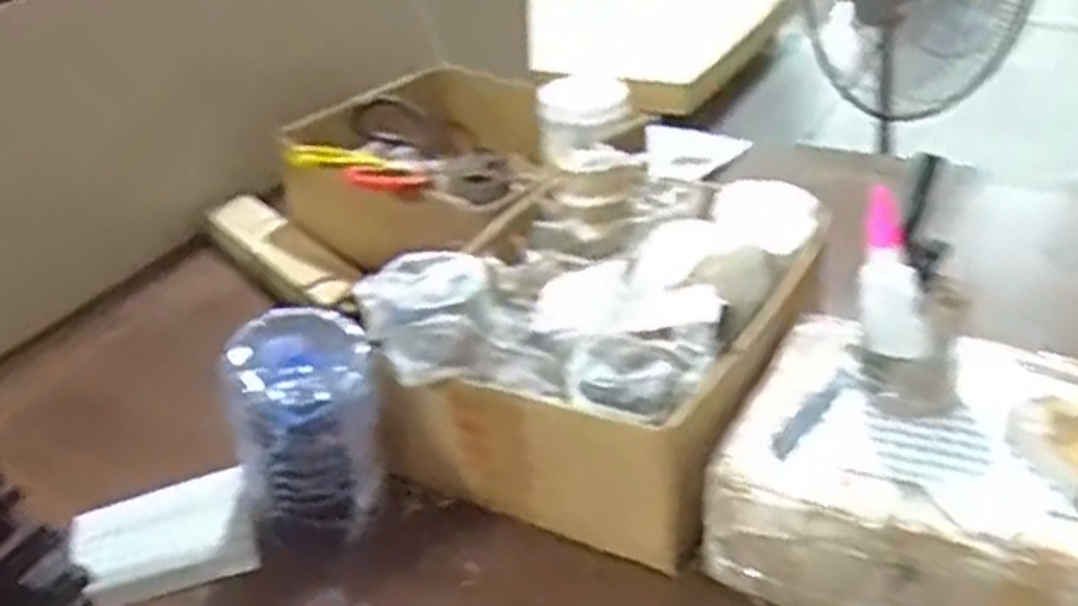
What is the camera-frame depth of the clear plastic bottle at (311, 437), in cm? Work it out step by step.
Edge pixels: (291, 307), (310, 533)
True size across the view ≈ 15.8 cm
Size in the image = √((310 − 291)² + (533 − 307)²) = 227 px
Focal length ≈ 1040 px
Depth = focal length × true size ÷ size in the image = 1040 × 15.8 ÷ 227 = 72.4 cm
